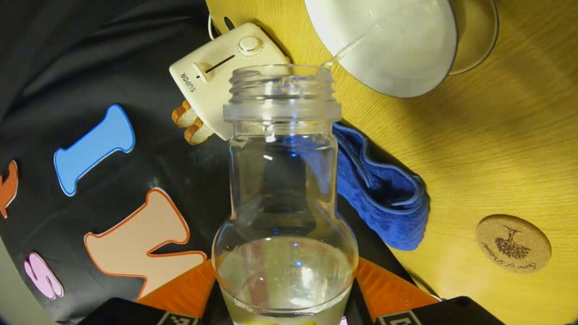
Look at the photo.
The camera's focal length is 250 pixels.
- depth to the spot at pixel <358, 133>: 35 centimeters
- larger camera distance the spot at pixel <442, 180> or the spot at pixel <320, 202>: the spot at pixel <442, 180>
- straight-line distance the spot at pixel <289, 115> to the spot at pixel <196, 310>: 9 centimeters
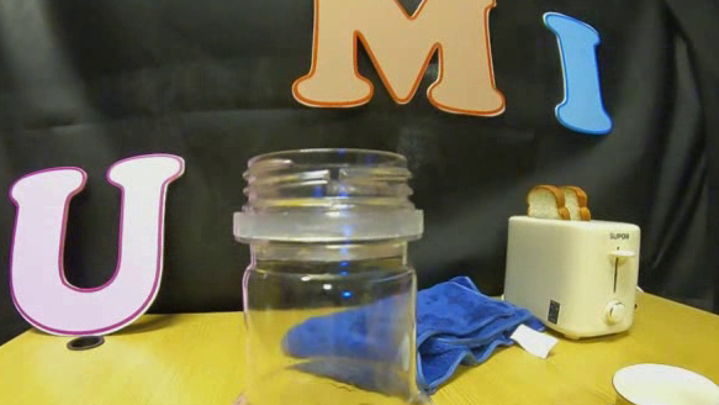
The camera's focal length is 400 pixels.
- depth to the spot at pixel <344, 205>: 8 centimeters
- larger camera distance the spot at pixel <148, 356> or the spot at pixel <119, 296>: the spot at pixel <119, 296>
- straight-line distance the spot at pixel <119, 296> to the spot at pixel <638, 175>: 122 centimeters
